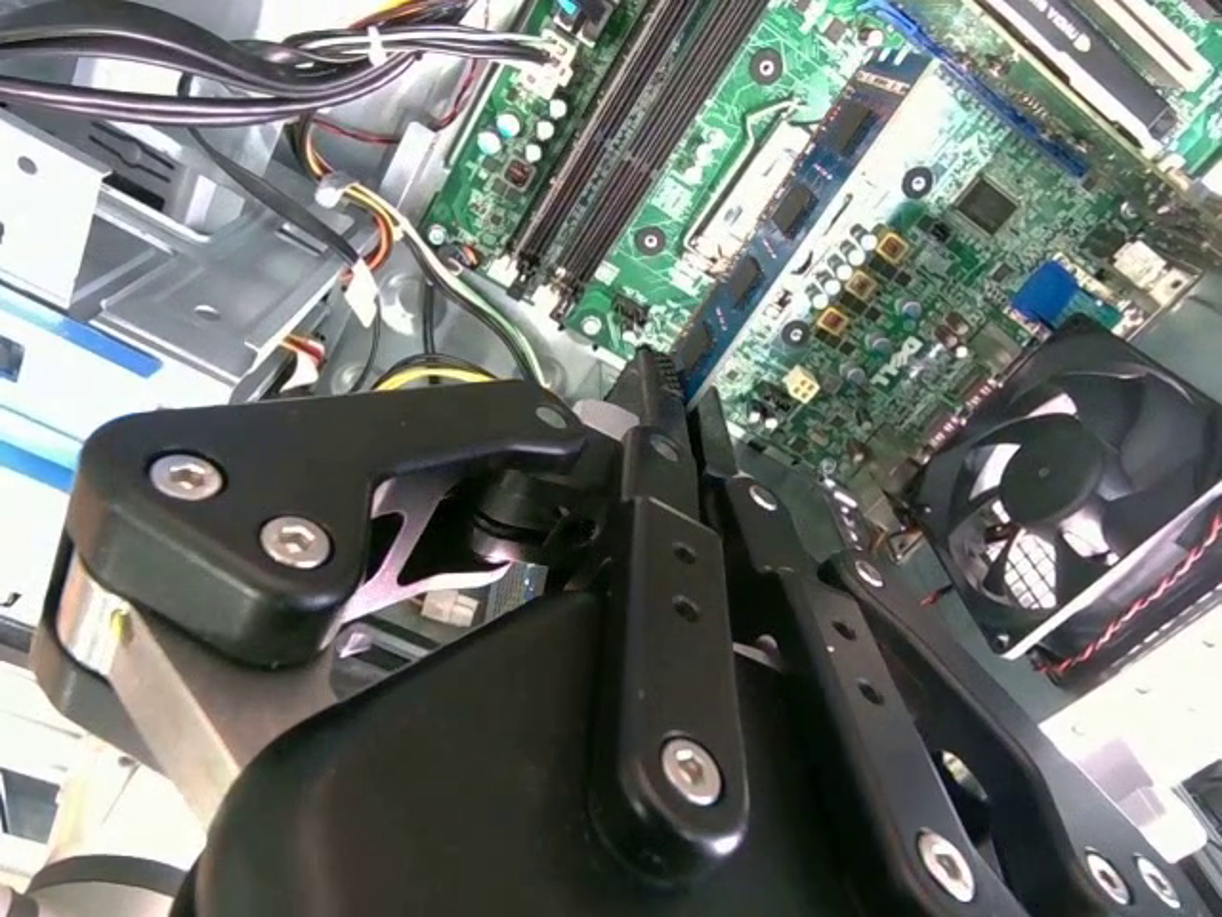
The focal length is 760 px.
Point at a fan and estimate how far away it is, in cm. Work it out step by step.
Pixel: (1093, 447)
Endpoints: (947, 570), (1174, 376)
Apparent size = sqrt((1174 - 947)^2 + (570 - 376)^2) = 299 px
Actual size ≈ 9.3 cm
Depth = focal length * actual size / apparent size = 760 * 9.3 / 299 = 23.6 cm
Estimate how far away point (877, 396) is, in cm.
34.0
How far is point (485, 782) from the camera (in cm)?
6.4
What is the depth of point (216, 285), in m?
0.200
